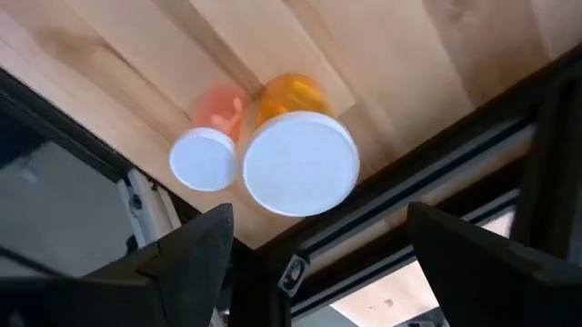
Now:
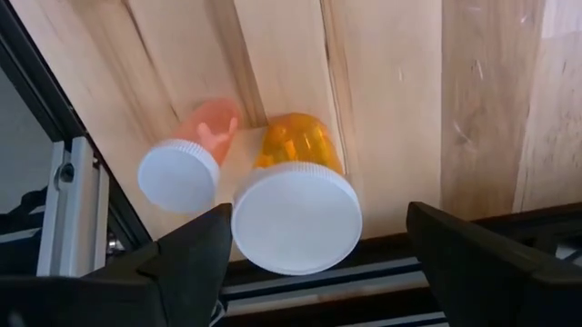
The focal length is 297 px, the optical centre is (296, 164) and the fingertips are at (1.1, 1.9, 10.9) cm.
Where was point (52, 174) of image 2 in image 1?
[127, 208]
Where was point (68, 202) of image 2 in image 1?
[147, 223]
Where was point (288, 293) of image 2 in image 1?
[354, 230]
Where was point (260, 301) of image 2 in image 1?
[335, 244]
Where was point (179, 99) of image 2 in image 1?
[184, 103]
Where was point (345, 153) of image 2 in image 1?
[347, 84]
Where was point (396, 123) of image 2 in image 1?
[382, 32]
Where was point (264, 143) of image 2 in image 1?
[260, 109]
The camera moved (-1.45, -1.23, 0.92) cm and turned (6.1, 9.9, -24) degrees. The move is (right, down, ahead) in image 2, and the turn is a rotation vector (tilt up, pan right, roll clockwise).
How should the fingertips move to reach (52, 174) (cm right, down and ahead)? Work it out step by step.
Match in image 1: (127, 208)
Lens distortion: small, but the shift is too small to rely on once the turn is undone
Depth ≈ 15.2 cm
Right of the camera ≈ -12.7 cm
Down from the camera ≈ 0.6 cm
From the fingertips = (right, down, depth) − fingertips = (-12.7, 0.6, 15.2) − (1.1, 1.9, 10.9) = (-13.8, -1.3, 4.3) cm
Would closing now pinch that exact spot? no
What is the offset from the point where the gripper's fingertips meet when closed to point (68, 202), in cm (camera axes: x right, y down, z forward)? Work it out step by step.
Match in image 1: (147, 223)
Lens distortion: small
Corrected for the turn = (147, 223) rotated by (-6.1, -9.9, 24) degrees = (54, 178)
Shift in y = 178 − 202 = -24 px
Pixels from centre = 178 − 164 = 14 px
Depth = (focal length × move down − pixels from centre × move ahead) ÷ shift = (297 × (-1.23) − 14 × 0.92) ÷ (-24) = (-365.31 − 12.88) ÷ (-24) = -378.19 ÷ (-24) = 15.8 cm
Right of the camera ≈ -12.3 cm
Down from the camera ≈ 2.1 cm
From the fingertips = (right, down, depth) − fingertips = (-12.3, 2.1, 15.8) − (1.1, 1.9, 10.9) = (-13.4, 0.2, 4.9) cm
Would closing now pinch that exact spot? no
